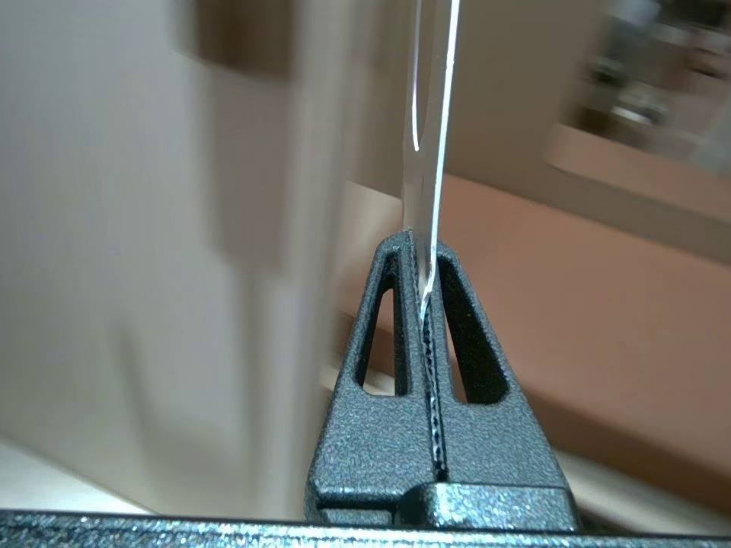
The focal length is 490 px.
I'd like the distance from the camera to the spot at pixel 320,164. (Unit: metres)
0.328 metres
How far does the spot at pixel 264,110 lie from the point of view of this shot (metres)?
0.320 metres
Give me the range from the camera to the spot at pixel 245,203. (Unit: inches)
14.7 inches
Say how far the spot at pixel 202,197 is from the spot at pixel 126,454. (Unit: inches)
21.5 inches
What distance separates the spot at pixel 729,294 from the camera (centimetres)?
75.7 centimetres
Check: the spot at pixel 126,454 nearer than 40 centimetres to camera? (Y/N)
N
